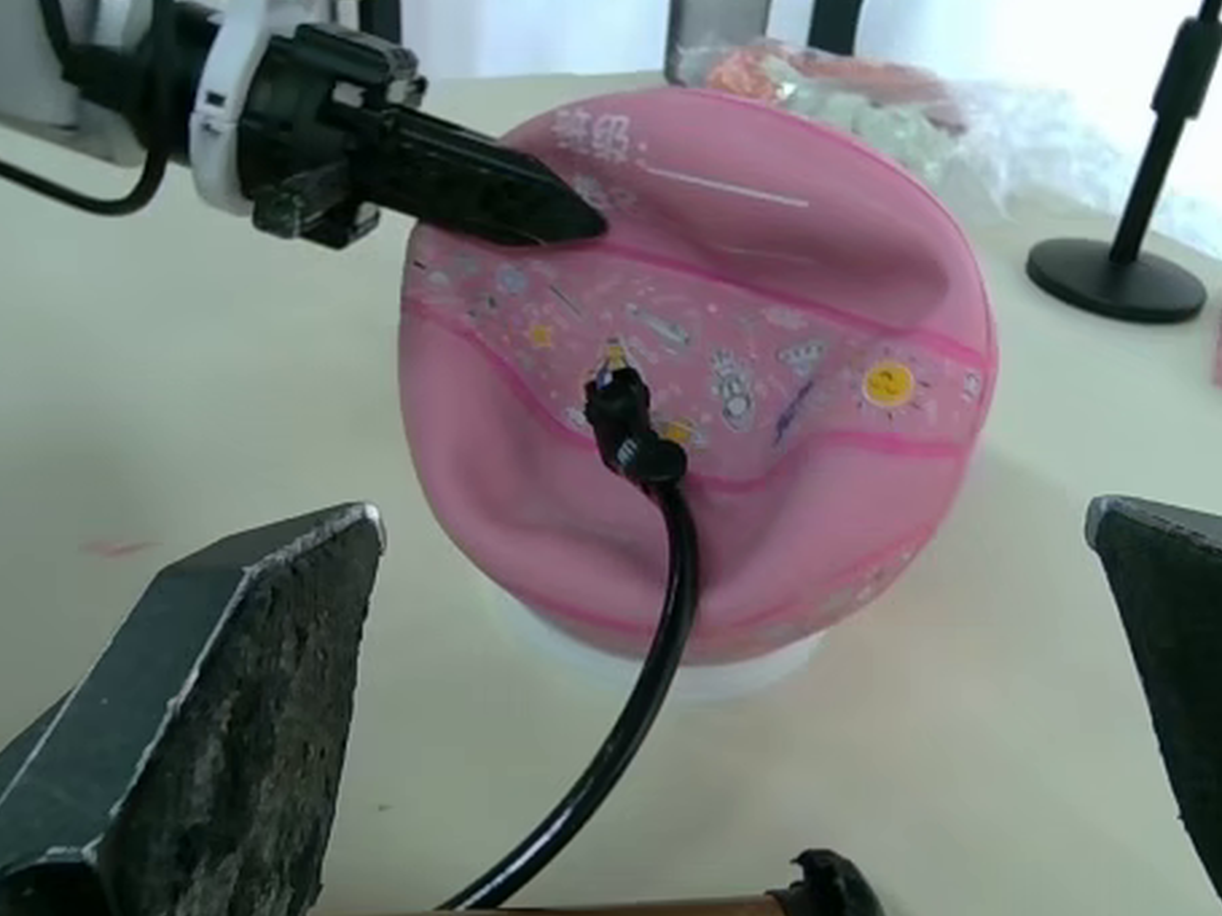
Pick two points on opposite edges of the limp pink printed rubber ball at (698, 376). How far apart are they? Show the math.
Physical size ≈ 17.1 cm
Edges: (401, 376), (995, 376)
Size in the image = 995 − 401 = 594 px
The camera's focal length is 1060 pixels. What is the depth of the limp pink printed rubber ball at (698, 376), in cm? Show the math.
Distance = focal length × physical size / size in the image = 1060 × 17.1 / 594 = 30.5 cm
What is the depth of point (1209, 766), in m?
0.082
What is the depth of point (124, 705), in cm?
6.3
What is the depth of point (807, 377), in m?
0.300
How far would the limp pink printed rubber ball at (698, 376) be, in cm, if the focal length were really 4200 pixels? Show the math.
Distance = focal length × physical size / size in the image = 4200 × 17.1 / 594 = 120.9 cm
